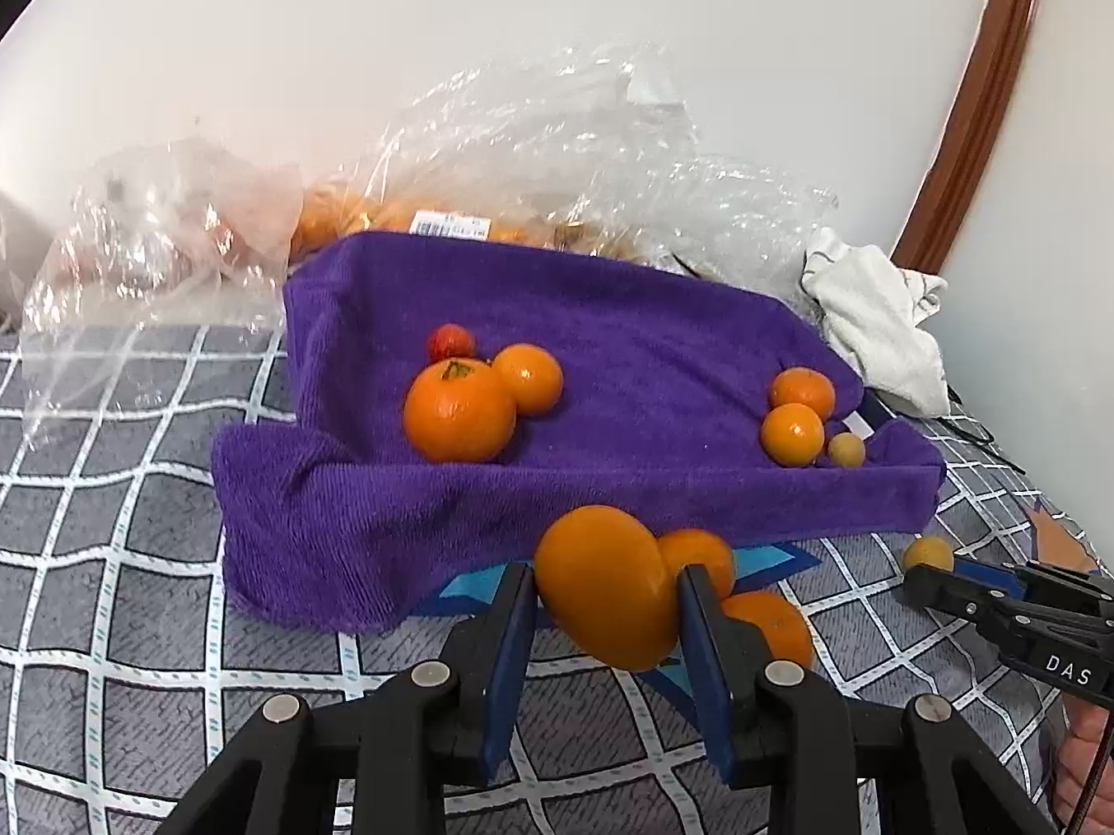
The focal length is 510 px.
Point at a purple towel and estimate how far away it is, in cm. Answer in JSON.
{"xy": [341, 526], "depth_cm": 12.0}
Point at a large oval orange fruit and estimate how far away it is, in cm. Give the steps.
Location: (602, 577)
Edge pixels: (548, 611), (666, 570)
Size in pixels = √((666 - 548)² + (611 - 570)²) = 125 px
Real size ≈ 2.8 cm
Depth = focal length × real size / size in pixels = 510 × 2.8 / 125 = 11.4 cm
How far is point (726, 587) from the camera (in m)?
0.162
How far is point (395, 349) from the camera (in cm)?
22.8
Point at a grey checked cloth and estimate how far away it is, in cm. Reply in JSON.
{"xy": [565, 830], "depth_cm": 10.3}
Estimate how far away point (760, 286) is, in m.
0.462
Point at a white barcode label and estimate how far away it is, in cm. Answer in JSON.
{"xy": [455, 221], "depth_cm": 32.4}
